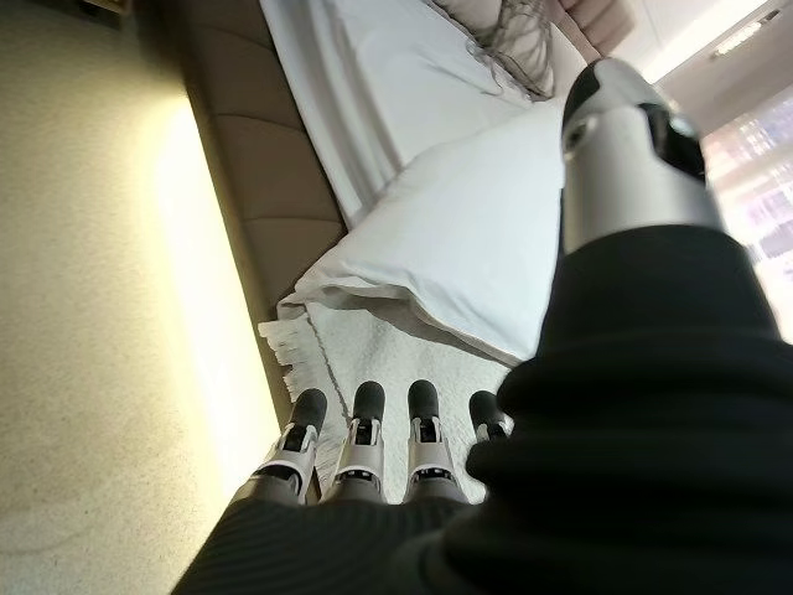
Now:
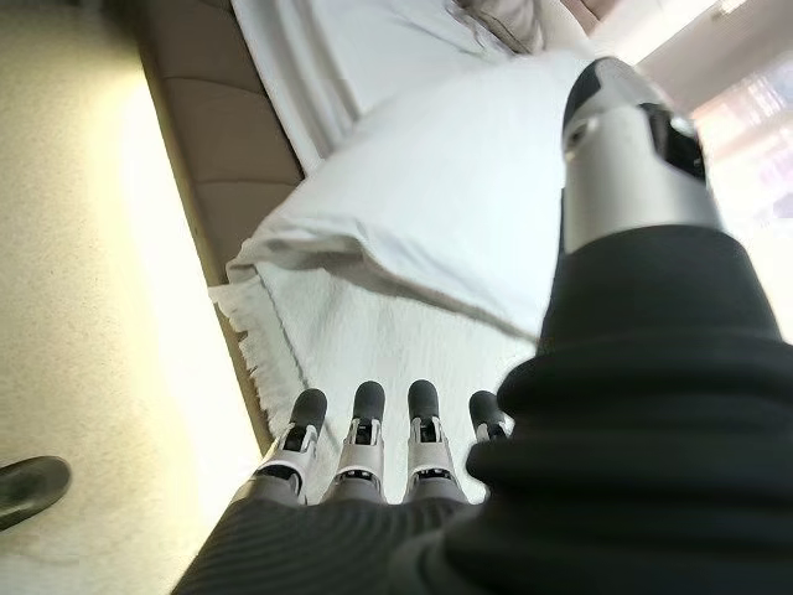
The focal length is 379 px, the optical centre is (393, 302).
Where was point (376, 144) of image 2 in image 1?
[422, 198]
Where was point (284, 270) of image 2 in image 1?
[329, 309]
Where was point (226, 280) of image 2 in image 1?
[275, 316]
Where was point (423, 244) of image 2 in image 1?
[466, 296]
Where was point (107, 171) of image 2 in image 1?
[148, 196]
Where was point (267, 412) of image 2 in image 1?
hidden
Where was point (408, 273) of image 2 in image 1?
[452, 322]
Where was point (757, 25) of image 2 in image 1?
[752, 68]
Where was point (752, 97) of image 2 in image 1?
[744, 136]
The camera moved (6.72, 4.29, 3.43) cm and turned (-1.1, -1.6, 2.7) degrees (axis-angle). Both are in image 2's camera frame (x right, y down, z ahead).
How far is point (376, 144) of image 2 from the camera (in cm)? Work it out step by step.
In image 1: (422, 198)
Lens distortion: small
Without the rotation = (422, 198) rotated by (1.1, 1.6, -2.7) degrees = (428, 188)
Parallax in x = 428 - 376 = 52 px
Pixels from centre = 428 - 393 = 35 px
Depth = (focal length · move right - pixels from centre · move ahead) / parallax = (379 · 6.72 - 35 · 3.43) / 52 = (2546.88 - 120.05) / 52 = 2426.83 / 52 = 46.7 cm
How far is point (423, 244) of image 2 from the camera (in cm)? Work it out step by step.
In image 1: (466, 296)
Lens distortion: small
Without the rotation = (466, 296) rotated by (1.1, 1.6, -2.7) degrees = (477, 285)
Parallax in x = 477 - 423 = 54 px
Pixels from centre = 477 - 393 = 84 px
Depth = (focal length · move right - pixels from centre · move ahead) / parallax = (379 · 6.72 - 84 · 3.43) / 54 = (2546.88 - 288.12) / 54 = 2258.76 / 54 = 41.8 cm
